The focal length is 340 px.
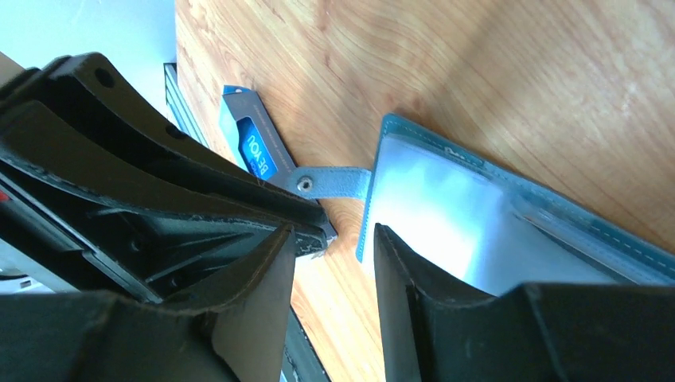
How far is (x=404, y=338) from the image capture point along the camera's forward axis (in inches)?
2.86

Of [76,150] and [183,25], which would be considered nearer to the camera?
[76,150]

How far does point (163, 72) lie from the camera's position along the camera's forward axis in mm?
584

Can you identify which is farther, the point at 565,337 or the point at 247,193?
the point at 247,193

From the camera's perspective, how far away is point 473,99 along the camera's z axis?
5.64 inches

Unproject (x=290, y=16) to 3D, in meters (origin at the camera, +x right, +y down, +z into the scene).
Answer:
(-0.031, -0.122, 0.239)

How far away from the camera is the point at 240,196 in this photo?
0.155m

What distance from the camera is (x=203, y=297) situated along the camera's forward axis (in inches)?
2.75

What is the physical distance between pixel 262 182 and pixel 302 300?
0.716ft

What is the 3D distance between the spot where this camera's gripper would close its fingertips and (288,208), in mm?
22

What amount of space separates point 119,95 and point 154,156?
2.6 cm

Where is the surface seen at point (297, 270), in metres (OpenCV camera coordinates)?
(-0.036, 0.080, 0.336)

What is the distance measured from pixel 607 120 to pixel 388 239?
7.9cm

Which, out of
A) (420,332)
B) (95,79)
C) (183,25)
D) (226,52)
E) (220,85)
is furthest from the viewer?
(183,25)

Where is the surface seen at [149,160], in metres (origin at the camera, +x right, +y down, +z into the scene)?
(-0.077, -0.012, 0.142)

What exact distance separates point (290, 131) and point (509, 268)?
195mm

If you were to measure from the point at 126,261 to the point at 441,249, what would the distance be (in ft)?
0.448

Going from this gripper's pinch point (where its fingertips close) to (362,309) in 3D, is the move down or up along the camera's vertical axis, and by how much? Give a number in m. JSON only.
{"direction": "down", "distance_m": 0.073}

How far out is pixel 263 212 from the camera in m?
0.148

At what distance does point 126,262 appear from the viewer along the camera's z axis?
0.136 metres

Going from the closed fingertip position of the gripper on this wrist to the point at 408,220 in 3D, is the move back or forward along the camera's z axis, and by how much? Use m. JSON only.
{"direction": "forward", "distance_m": 0.023}

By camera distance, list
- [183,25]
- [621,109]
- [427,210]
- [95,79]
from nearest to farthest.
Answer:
[621,109], [95,79], [427,210], [183,25]

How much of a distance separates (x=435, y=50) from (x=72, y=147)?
0.478ft

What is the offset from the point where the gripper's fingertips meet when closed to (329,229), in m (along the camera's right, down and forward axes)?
(0.002, 0.013, 0.110)

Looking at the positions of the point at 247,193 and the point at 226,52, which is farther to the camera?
the point at 226,52

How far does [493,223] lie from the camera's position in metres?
0.137

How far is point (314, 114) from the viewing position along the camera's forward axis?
24.6 centimetres
